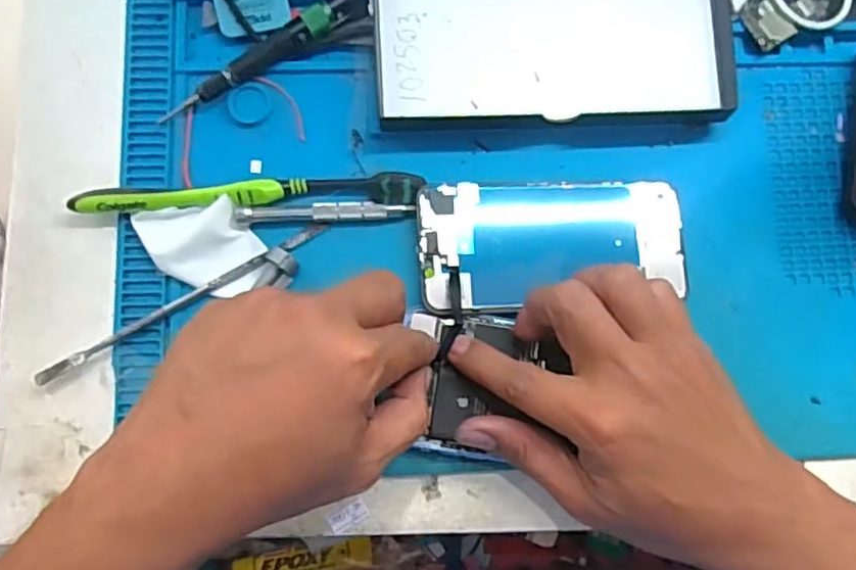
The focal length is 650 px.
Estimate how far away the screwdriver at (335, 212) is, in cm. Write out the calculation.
Edges: (234, 215), (414, 211)
Actual span parallel to the image plane ≈ 9.7 cm
Apparent span = √((414 - 234)² + (215 - 211)²) = 180 px
Depth = focal length × actual span / apparent span = 650 × 9.7 / 180 = 35.0 cm
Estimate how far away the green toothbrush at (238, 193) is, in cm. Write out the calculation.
Edges: (68, 199), (422, 188)
Actual span parallel to the image plane ≈ 19.1 cm
Apparent span = √((422 - 68)² + (199 - 188)²) = 354 px
Depth = focal length × actual span / apparent span = 650 × 19.1 / 354 = 35.1 cm
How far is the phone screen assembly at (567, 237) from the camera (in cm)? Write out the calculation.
Edges: (418, 254), (683, 235)
Actual span parallel to the image plane ≈ 14.4 cm
Apparent span = √((683 - 418)² + (254 - 235)²) = 266 px
Depth = focal length × actual span / apparent span = 650 × 14.4 / 266 = 35.2 cm
